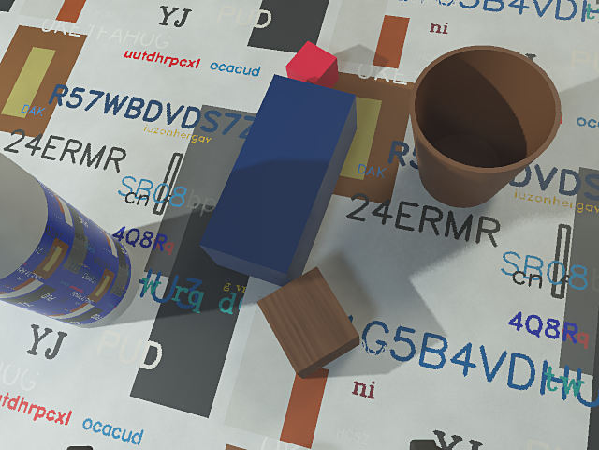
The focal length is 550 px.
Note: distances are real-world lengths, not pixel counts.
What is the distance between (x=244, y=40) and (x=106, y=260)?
219mm

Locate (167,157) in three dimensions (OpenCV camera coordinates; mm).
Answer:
(-102, -52, 425)

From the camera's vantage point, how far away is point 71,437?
14.20 inches

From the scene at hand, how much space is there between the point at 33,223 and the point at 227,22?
26.8 centimetres

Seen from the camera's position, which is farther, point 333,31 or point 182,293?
point 333,31

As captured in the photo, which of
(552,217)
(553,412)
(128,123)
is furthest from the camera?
(128,123)

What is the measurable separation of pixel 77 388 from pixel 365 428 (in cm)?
19.3

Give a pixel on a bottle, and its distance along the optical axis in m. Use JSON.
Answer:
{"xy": [59, 256], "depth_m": 0.294}

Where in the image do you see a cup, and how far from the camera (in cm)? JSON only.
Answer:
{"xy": [480, 122], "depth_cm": 38.3}

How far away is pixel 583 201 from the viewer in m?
0.376

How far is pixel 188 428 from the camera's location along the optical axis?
0.354 metres

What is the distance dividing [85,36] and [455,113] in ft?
1.045

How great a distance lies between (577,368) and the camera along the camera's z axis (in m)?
0.340

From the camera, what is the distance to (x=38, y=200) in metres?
0.275

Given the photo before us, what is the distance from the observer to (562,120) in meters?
0.398

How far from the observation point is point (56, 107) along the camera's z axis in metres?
0.453

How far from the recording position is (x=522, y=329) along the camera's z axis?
0.352 metres

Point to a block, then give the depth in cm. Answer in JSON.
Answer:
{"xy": [282, 181], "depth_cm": 35.6}

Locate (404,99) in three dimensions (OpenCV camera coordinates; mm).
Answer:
(80, -95, 419)

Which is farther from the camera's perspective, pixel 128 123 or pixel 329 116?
pixel 128 123
